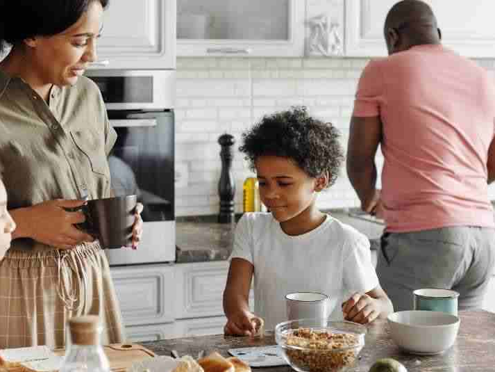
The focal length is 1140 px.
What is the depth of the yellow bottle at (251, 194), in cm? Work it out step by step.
Edges: (250, 177), (252, 212)
Real size ≈ 11.9 cm
Apparent size = √((252 − 250)² + (212 − 177)²) = 35 px
Depth = focal length × real size / apparent size = 1140 × 11.9 / 35 = 387.6 cm
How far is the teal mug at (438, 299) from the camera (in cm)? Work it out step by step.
Edges: (413, 298), (458, 303)
Real size ≈ 8.2 cm
Apparent size = √((458 − 413)² + (303 − 298)²) = 45 px
Depth = focal length × real size / apparent size = 1140 × 8.2 / 45 = 207.7 cm
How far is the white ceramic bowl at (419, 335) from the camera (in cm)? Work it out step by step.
Edges: (387, 329), (458, 332)
Real size ≈ 11.9 cm
Apparent size = √((458 − 387)² + (332 − 329)²) = 71 px
Depth = focal length × real size / apparent size = 1140 × 11.9 / 71 = 191.1 cm
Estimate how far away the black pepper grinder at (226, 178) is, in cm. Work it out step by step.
Edges: (225, 133), (225, 223)
Real size ≈ 30.9 cm
Apparent size = 223 − 133 = 90 px
Depth = focal length × real size / apparent size = 1140 × 30.9 / 90 = 391.4 cm
